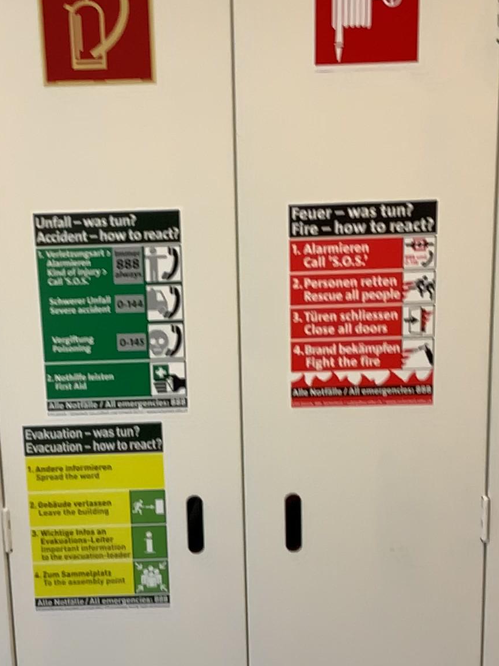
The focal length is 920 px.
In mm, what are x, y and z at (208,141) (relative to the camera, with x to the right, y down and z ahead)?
(-55, -255, 1225)

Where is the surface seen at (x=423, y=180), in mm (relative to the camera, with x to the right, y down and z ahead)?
(234, -204, 1246)

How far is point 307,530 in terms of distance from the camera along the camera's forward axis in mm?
1341

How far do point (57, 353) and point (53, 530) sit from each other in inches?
10.4

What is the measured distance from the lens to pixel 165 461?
4.31 feet

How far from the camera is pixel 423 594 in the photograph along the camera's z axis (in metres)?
1.37

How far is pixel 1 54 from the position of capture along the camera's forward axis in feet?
3.91

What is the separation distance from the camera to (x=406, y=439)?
1319mm

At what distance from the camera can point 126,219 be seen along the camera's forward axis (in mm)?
1241

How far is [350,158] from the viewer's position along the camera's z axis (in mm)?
1237

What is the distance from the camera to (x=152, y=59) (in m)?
1.20

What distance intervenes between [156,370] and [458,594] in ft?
1.82

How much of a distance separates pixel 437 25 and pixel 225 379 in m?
0.55

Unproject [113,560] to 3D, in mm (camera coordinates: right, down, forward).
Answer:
(-199, 332, 1344)

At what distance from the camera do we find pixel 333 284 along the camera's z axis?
4.17 feet
